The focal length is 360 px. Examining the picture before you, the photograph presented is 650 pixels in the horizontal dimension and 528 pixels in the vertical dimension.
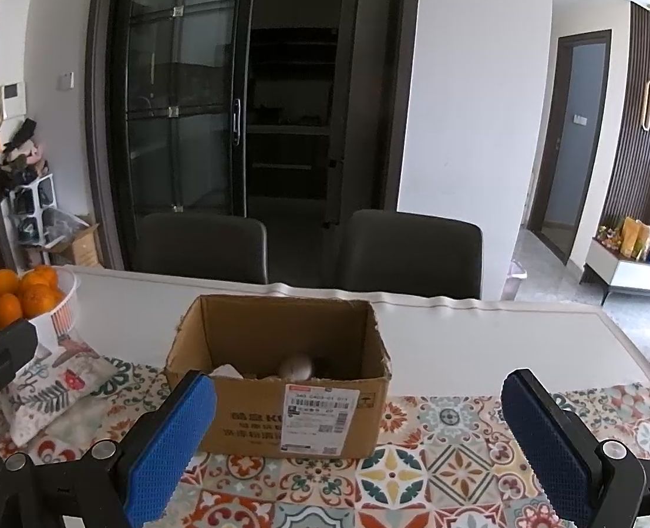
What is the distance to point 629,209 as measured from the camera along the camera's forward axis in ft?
6.771

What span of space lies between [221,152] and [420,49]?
3.265ft

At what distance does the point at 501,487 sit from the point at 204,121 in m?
1.707

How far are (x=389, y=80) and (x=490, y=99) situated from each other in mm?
445

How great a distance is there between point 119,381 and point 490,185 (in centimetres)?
152.4

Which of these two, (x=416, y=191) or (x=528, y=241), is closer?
(x=416, y=191)

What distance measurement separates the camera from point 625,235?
6.319ft

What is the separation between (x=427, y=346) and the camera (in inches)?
24.35

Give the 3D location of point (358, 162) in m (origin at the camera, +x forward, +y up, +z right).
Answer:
(1.677, 0.485, 0.155)

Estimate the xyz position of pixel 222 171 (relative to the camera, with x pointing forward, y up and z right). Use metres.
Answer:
(1.640, 0.436, -0.490)

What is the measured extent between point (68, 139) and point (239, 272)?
151.5 cm

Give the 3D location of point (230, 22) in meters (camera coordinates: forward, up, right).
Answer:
(1.320, 1.073, -0.447)

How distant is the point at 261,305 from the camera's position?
46.6cm

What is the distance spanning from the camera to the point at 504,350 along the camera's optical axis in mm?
600

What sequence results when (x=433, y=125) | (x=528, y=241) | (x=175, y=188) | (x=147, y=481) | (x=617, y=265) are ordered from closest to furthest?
(x=147, y=481) → (x=433, y=125) → (x=175, y=188) → (x=617, y=265) → (x=528, y=241)

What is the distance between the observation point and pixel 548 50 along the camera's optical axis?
1.141 m

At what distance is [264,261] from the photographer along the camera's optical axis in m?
0.830

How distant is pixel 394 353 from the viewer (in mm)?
600

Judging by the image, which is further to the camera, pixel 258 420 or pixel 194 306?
pixel 194 306

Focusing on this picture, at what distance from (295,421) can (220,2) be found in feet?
5.532

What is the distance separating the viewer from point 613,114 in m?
1.888

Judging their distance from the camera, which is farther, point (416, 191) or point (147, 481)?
point (416, 191)

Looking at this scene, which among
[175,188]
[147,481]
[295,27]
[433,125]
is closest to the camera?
[147,481]
